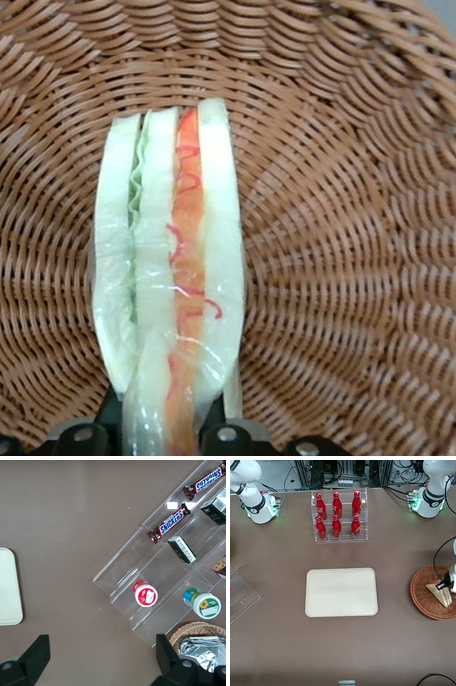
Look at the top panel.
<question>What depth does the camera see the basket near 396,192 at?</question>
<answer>The depth is 22.5cm.</answer>
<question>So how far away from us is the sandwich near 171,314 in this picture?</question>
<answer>14.3cm, roughly.</answer>
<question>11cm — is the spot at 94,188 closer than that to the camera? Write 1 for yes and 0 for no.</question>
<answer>0</answer>
